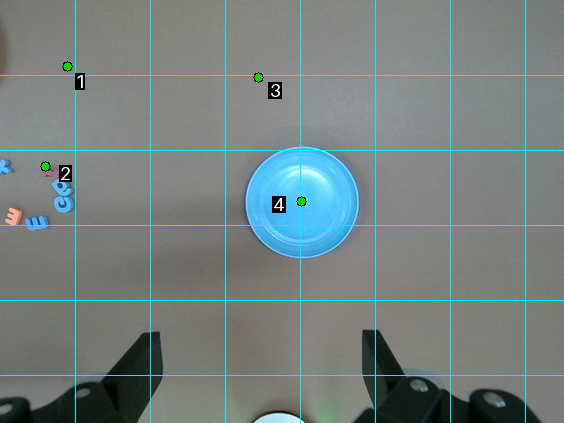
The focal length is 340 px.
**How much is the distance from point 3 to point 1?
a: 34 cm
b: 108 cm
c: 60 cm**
a

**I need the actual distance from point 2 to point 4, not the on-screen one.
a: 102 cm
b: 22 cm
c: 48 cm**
c

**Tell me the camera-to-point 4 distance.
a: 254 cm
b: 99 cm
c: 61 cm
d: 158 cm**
c

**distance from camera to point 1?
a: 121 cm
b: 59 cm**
b

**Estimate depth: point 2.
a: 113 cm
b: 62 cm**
b

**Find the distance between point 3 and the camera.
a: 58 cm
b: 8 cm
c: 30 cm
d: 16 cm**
a

